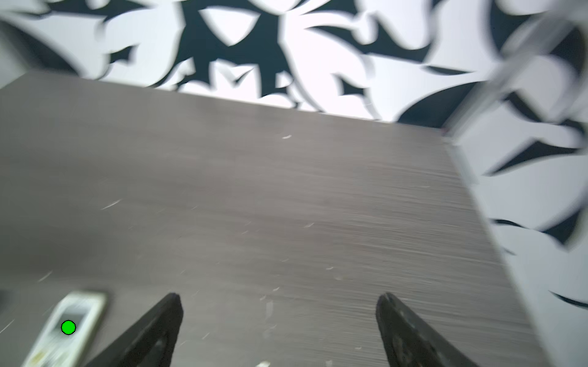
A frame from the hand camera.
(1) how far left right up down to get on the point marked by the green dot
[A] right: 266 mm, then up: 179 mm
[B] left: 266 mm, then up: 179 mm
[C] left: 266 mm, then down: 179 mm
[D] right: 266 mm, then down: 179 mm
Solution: C
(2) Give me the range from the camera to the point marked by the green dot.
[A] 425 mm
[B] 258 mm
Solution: B
